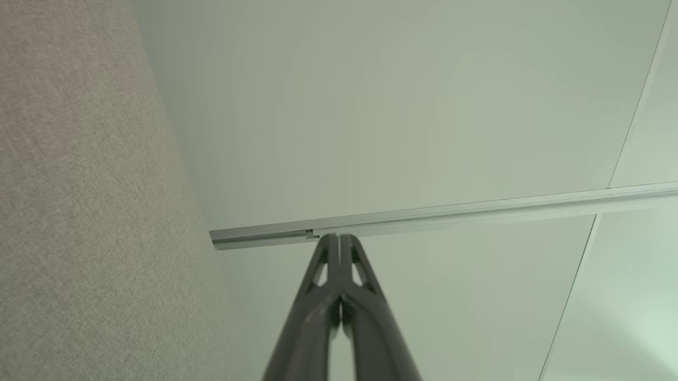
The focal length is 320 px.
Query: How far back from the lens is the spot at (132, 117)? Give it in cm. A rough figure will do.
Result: 30 centimeters
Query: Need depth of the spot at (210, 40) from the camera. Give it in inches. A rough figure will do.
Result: 24 inches
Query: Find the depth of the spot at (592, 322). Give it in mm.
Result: 1028 millimeters
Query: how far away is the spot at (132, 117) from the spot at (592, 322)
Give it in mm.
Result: 1382 millimeters
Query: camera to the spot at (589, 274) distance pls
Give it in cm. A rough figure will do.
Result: 93 centimeters
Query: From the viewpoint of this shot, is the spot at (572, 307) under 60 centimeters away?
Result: no
